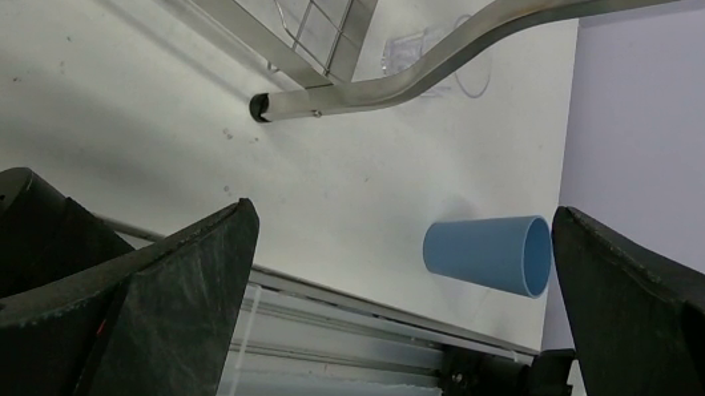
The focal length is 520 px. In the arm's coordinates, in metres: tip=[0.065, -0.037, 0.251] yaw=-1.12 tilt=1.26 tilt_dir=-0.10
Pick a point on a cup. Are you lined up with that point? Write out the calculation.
Cup: at (503, 254)
Where the gripper would land if lowered straight down: (31, 195)
Error right in the image ≈ 0.376 m
Error up in the image ≈ -0.063 m
Image right, in the arm's axes = (cos(yaw), sin(yaw)) = (cos(-1.12), sin(-1.12)) = (0.436, -0.900)
Image up, in the arm's axes = (-sin(yaw), cos(yaw)) = (0.900, 0.436)
Move = error right × image right + error up × image up = 0.376 × (0.436, -0.900) + (-0.063) × (0.900, 0.436) = (0.107, -0.366) m
Target = tip + move = (0.065, -0.037) + (0.107, -0.366) = (0.172, -0.403) m
Length of the move = √(0.107² + (-0.366)²) = 0.381 m
Lined up (within 0.02 m)? 0.381 ≥ 0.02, so no
